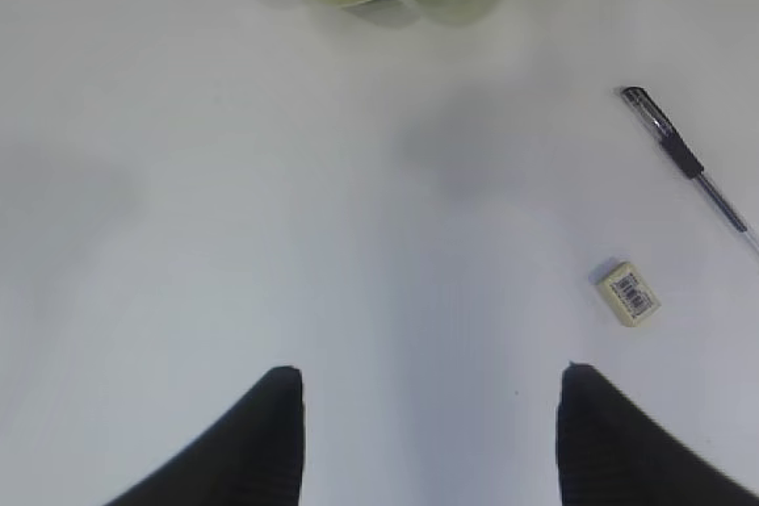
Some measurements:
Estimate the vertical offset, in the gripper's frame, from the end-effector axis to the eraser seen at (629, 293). down: 87 millimeters
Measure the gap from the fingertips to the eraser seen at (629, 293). 275 millimeters
